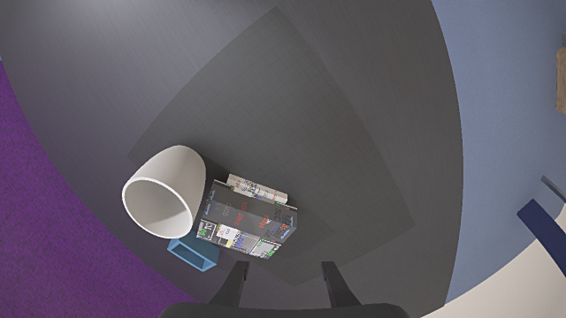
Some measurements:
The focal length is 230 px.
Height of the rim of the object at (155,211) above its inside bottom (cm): 9
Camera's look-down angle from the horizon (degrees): 61
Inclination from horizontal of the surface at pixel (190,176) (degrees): 87
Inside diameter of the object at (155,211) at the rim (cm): 8
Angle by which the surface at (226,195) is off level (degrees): 81
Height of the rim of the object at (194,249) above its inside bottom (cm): 3
